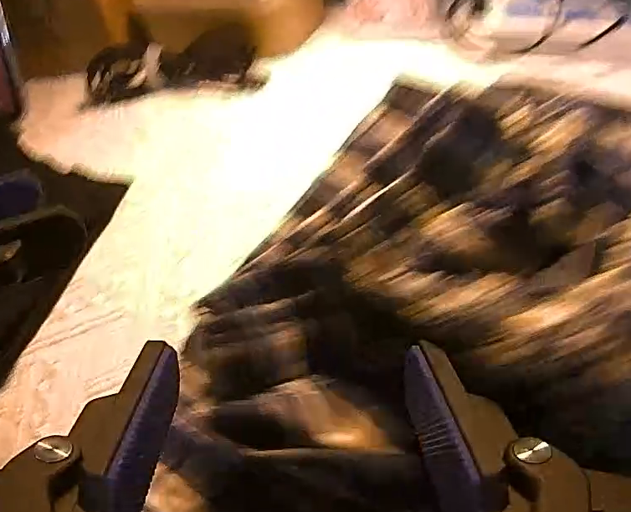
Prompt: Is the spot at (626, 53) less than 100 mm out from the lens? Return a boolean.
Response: false

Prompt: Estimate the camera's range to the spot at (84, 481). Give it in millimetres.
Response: 72 mm

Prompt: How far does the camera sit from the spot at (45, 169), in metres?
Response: 0.299 m

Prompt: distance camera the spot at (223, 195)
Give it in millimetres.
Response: 287 mm

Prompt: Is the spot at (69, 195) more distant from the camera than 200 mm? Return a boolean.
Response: true

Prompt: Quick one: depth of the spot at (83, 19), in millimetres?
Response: 388 mm

